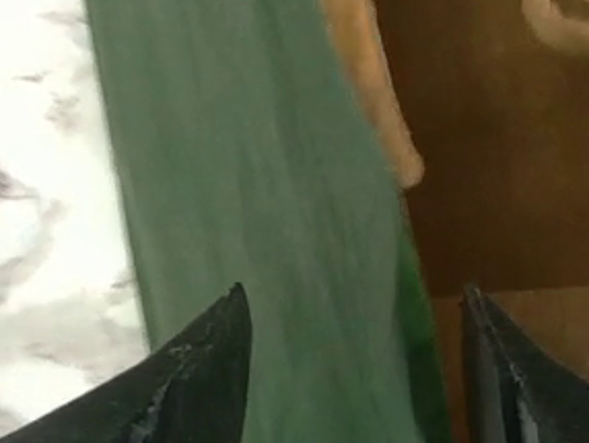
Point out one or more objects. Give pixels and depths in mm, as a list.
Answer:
- green bag [239,99]: 195 mm

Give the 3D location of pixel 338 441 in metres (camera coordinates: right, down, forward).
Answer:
(0.010, 0.046, 0.170)

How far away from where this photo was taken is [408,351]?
13.5 centimetres

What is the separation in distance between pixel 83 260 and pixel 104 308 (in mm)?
23

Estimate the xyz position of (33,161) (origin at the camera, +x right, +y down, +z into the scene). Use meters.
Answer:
(-0.113, -0.026, 0.367)

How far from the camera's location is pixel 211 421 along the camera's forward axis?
0.121 m

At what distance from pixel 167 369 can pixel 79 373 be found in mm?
273

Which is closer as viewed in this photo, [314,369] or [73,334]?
[314,369]

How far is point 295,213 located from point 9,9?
0.249 meters

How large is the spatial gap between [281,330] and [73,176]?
0.674 ft

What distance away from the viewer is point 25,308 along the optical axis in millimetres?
363

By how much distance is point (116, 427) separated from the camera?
0.292ft

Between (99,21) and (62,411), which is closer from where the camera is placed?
(62,411)

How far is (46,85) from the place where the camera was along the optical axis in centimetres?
37.1

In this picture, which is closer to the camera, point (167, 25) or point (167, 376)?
point (167, 376)

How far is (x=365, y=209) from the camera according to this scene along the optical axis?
0.141 metres

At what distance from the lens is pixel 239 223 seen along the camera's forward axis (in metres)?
0.212

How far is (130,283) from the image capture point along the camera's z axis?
1.235ft
